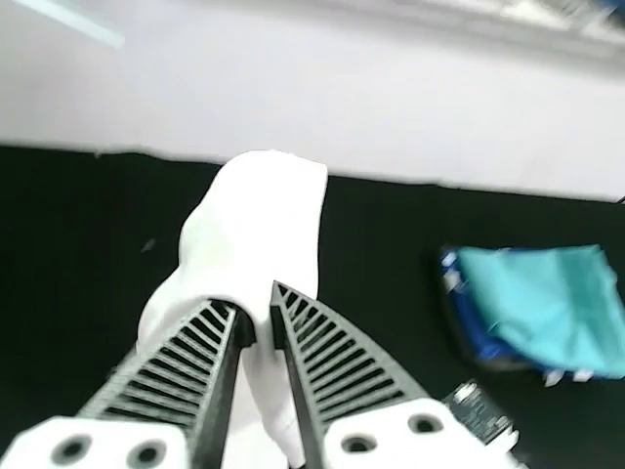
Question: If I'm looking through this camera, how far away is the surface at (184, 405), in mm? A rough figure will do.
Answer: about 84 millimetres

Question: How far away does the surface at (554, 380) sit from the point where this was shot, in mm? A rough figure will do.
Answer: about 478 millimetres

Question: Determine whether the surface at (474, 343) is positioned at a distance of less than 700 millimetres from the camera. Answer yes or no.
Answer: yes

Question: From the camera, how far is the surface at (33, 315), in mm? A rough figure will do.
Answer: about 489 millimetres

Question: camera to the surface at (79, 287) distance pls
Use mm. A rough figure will do.
Answer: about 513 millimetres

Question: How far away does the surface at (501, 418) sit from the point where this was shot, in mm? A rough figure will do.
Answer: about 447 millimetres

Question: Using depth, how far is the surface at (474, 343) from the surface at (501, 418), in mm? A rough figure will do.
Answer: about 89 millimetres

